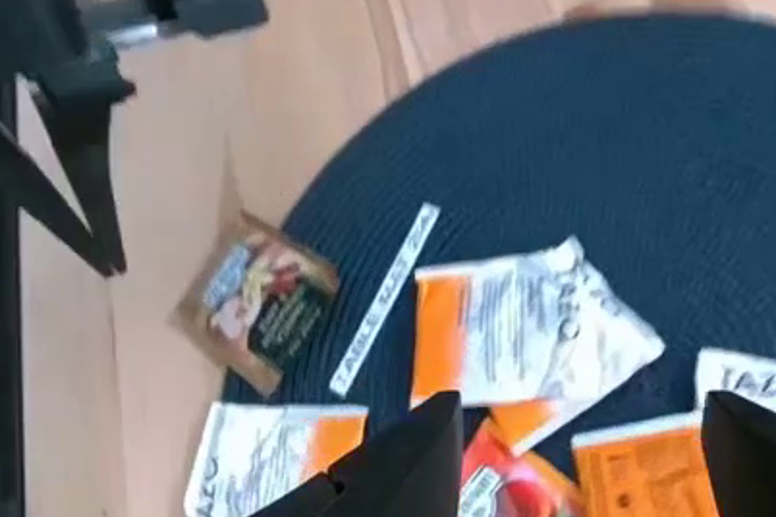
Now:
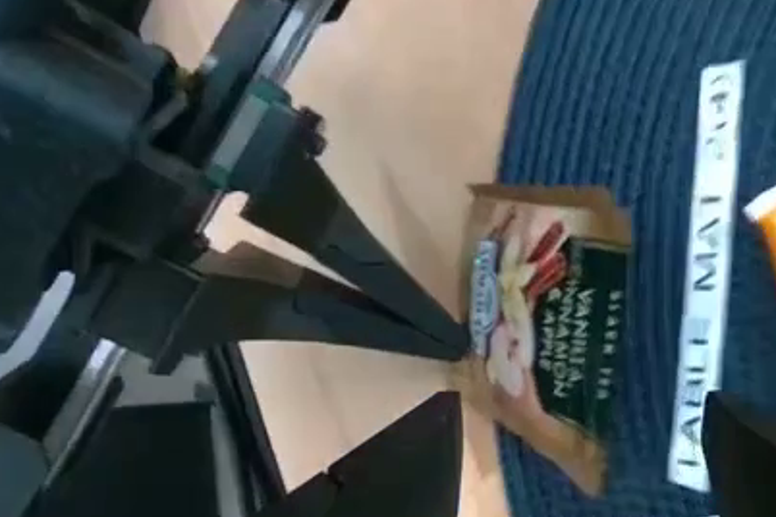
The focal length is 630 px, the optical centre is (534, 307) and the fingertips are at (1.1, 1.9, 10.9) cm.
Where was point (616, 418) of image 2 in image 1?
[295, 365]
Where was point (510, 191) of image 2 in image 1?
[271, 229]
